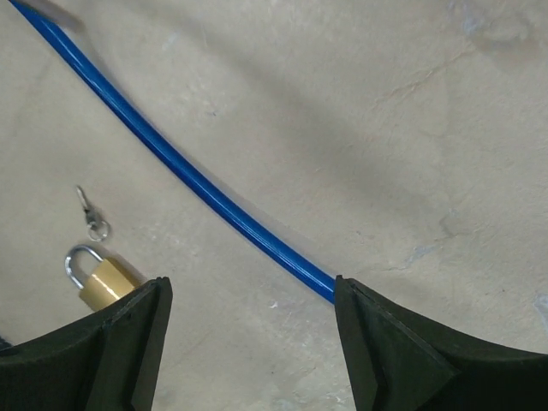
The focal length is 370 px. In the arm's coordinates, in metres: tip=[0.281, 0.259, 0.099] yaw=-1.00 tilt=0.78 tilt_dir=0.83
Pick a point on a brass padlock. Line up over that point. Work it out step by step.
Brass padlock: pixel (110, 282)
Going straight down, the gripper lands at: (287, 244)
Offset right in the picture ≈ -0.120 m
Offset up in the picture ≈ -0.030 m
Picture right, in the arm's axes = (cos(yaw), sin(yaw)) = (cos(-1.00), sin(-1.00)) = (0.540, -0.841)
Picture up, in the arm's axes = (-sin(yaw), cos(yaw)) = (0.841, 0.540)
Move = offset right × picture right + offset up × picture up = -0.120 × (0.540, -0.841) + (-0.030) × (0.841, 0.540) = (-0.090, 0.085) m
Goal = tip + move = (0.281, 0.259) + (-0.090, 0.085) = (0.191, 0.344) m
Distance to move = √((-0.090)² + 0.085²) = 0.124 m
Lined up before moving (within 0.02 m)? 0.124 ≥ 0.02, so no
